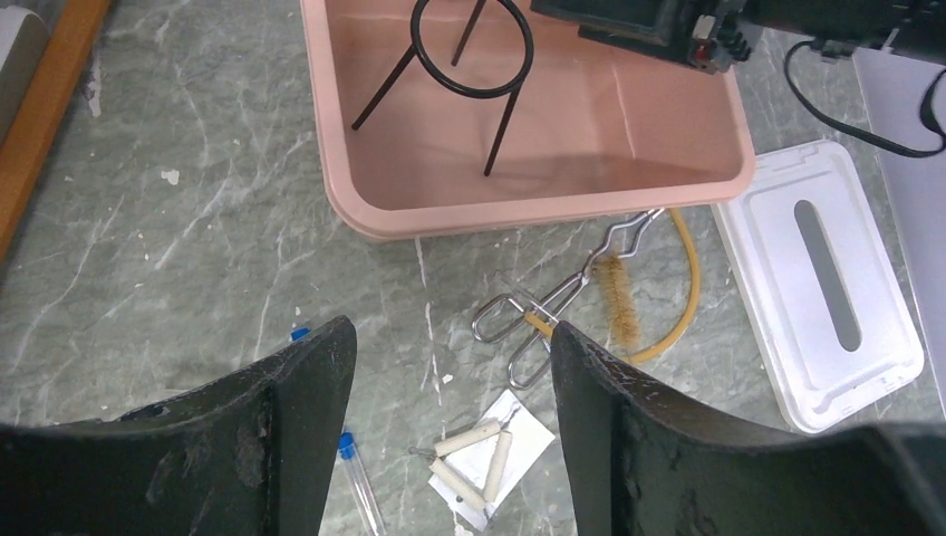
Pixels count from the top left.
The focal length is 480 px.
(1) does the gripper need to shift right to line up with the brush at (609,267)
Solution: Yes
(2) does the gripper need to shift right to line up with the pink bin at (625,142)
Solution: Yes
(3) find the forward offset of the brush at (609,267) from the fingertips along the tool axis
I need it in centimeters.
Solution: Around 19.7 centimeters
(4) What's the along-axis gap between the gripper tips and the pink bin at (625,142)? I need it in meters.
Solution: Around 0.301 meters
